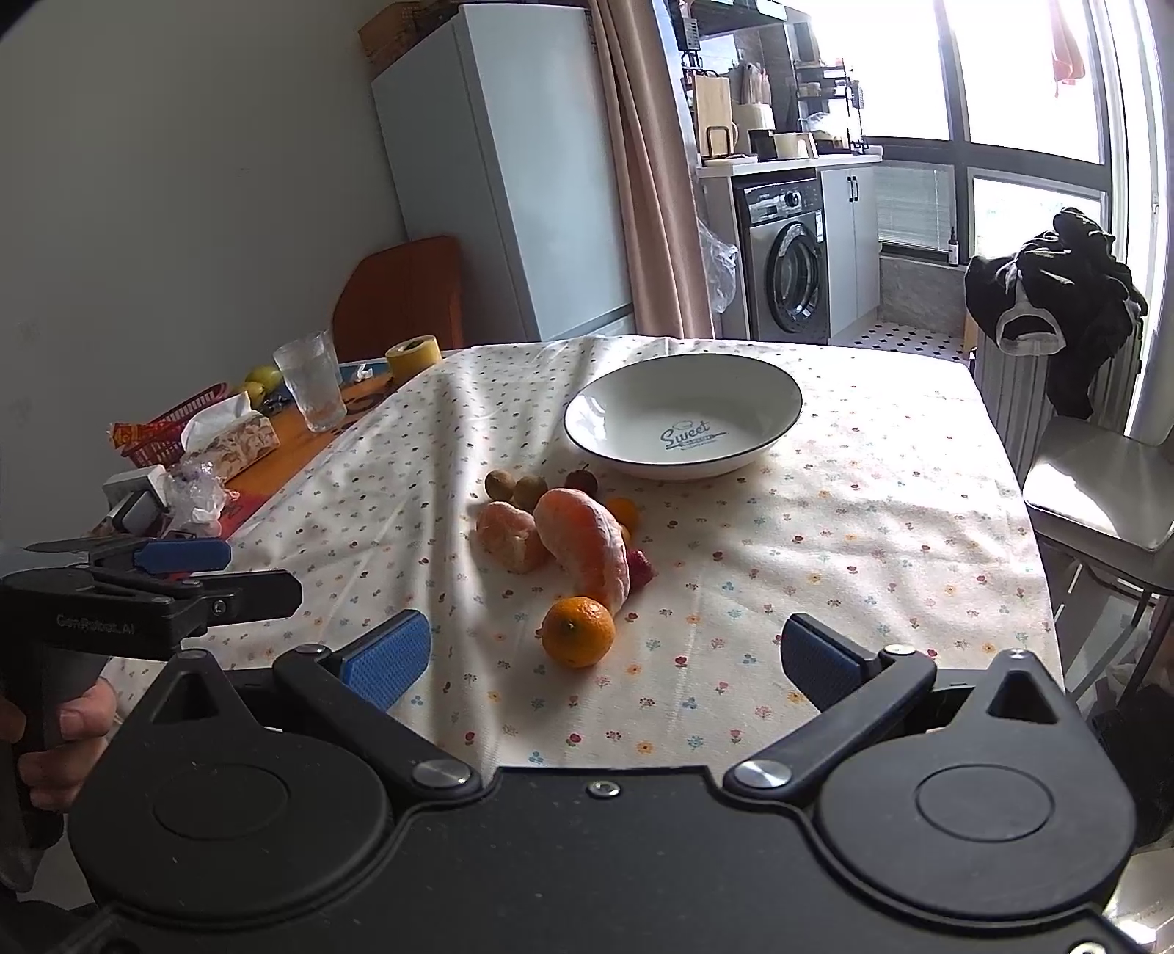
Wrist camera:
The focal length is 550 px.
Input: Packing a shelf left to right in the order shown in the photo, does the red strawberry at pixel (640, 567) go in after or before the tissue pack?
[a] after
[b] before
Output: a
Input: To set a block down between the small whole orange at pixel (578, 632) and the tissue pack in the image, which side of the tissue pack should it go on, right or left?
[a] right
[b] left
Output: a
